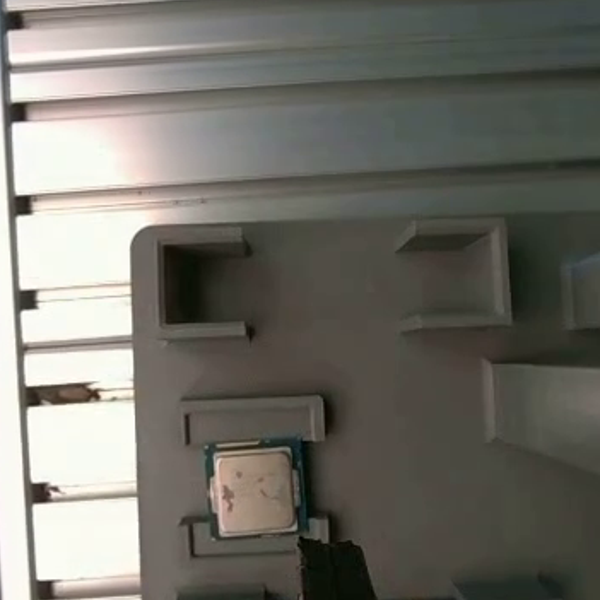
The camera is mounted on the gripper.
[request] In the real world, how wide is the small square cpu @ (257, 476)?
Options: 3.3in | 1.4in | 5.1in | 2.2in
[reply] 1.4in
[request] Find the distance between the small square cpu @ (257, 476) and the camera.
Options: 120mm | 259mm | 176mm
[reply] 259mm
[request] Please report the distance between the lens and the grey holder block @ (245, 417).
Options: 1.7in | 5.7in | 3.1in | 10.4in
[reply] 10.4in
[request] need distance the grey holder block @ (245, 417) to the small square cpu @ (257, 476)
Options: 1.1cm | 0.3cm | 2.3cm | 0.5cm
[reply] 2.3cm
